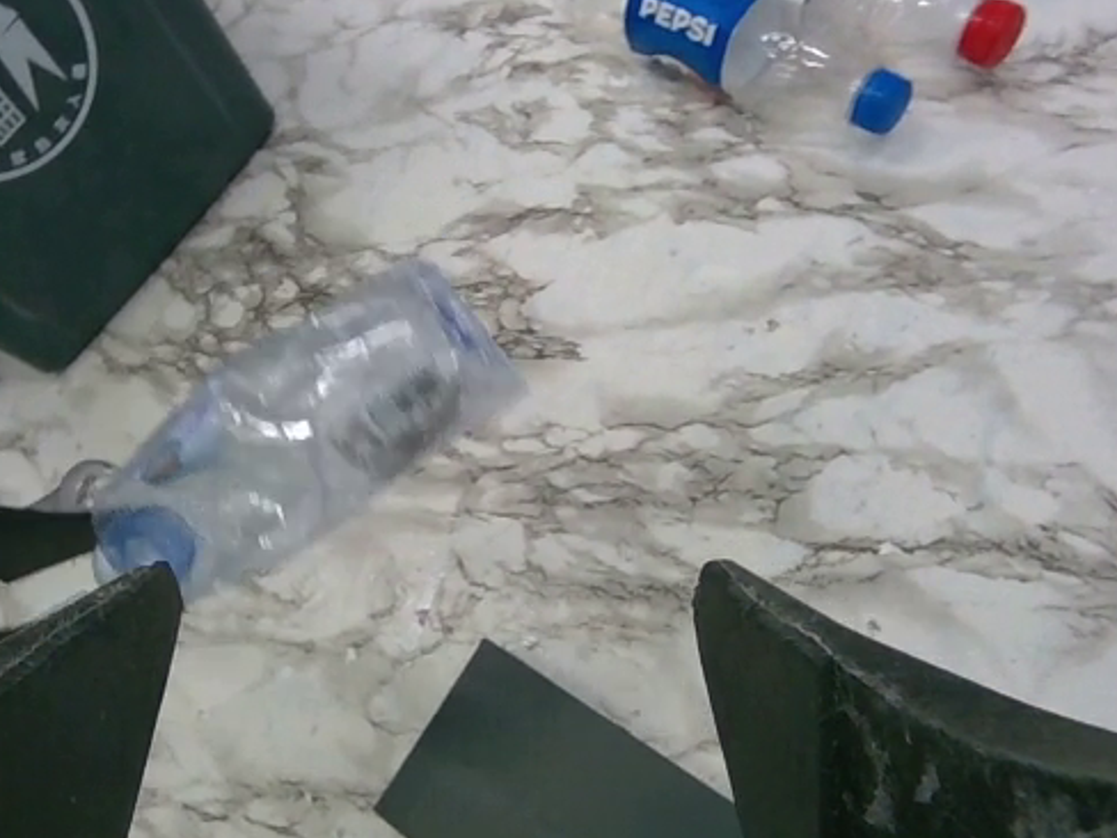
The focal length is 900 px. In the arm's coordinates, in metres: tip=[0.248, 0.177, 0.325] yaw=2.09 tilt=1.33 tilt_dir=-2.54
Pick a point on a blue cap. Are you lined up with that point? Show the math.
Blue cap: at (880, 104)
Where the gripper would land if it went straight down: (674, 771)
Error right in the image ≈ 0.146 m
Error up in the image ≈ 0.322 m
Image right, in the arm's axes = (cos(yaw), sin(yaw)) = (cos(2.09), sin(2.09)) = (-0.496, 0.868)
Image up, in the arm's axes = (-sin(yaw), cos(yaw)) = (-0.868, -0.496)
Move = error right × image right + error up × image up = 0.146 × (-0.496, 0.868) + 0.322 × (-0.868, -0.496) = (-0.352, -0.033) m
Target = tip + move = (0.248, 0.177) + (-0.352, -0.033) = (-0.104, 0.144) m
Distance to move = √((-0.352)² + (-0.033)²) = 0.354 m
Lined up (within 0.02 m)? 0.354 ≥ 0.02, so no
